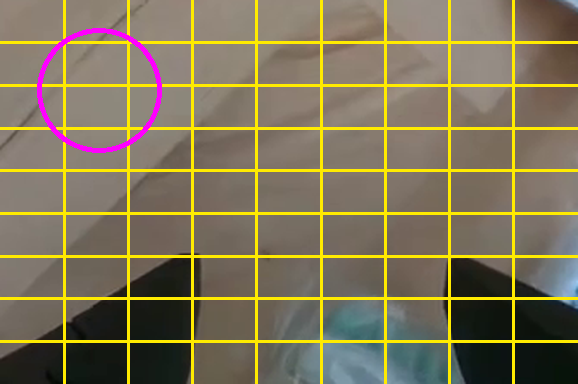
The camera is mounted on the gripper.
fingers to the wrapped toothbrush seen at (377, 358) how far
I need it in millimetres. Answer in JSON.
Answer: {"value_mm": 20}
